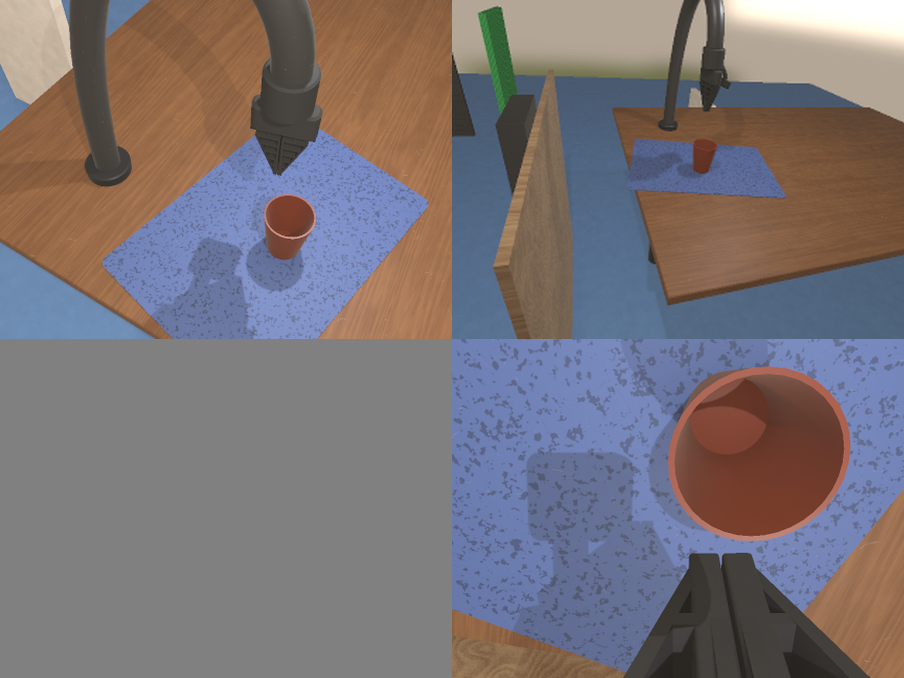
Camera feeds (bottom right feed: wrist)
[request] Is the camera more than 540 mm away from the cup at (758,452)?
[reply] No.
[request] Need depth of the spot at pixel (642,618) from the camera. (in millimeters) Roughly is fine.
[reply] Estimated at 358 mm.
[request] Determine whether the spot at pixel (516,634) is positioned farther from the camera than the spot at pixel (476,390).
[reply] Yes.
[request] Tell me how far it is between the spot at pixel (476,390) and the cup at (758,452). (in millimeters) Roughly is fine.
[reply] Estimated: 195 mm.
